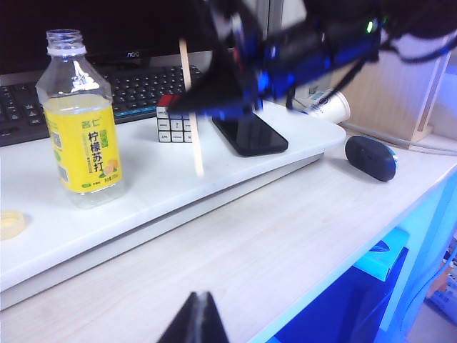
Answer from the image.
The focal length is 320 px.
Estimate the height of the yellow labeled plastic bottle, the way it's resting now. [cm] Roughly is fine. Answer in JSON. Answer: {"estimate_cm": 17}
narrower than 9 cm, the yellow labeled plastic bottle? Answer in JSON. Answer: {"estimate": true}
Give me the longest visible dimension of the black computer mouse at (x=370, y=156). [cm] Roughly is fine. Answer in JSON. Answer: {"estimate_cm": 9}
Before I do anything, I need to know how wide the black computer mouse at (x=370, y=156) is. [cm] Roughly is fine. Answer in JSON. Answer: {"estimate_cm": 5}
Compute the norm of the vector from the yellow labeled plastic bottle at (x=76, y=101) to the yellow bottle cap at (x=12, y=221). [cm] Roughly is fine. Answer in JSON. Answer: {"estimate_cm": 13}
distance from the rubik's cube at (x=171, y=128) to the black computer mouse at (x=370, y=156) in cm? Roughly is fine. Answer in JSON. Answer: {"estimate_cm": 32}
